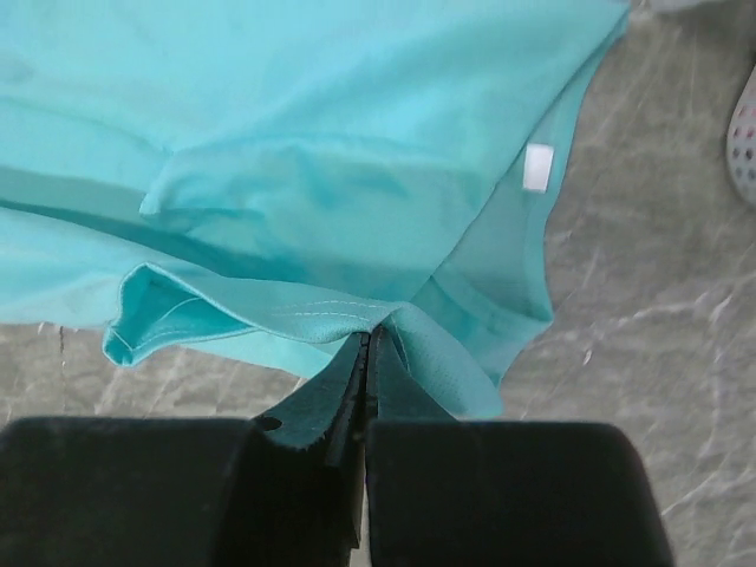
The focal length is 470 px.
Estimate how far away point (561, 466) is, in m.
0.032
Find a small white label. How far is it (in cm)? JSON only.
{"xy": [539, 156], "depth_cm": 27.1}
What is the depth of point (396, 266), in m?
0.282
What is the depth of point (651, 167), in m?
0.279
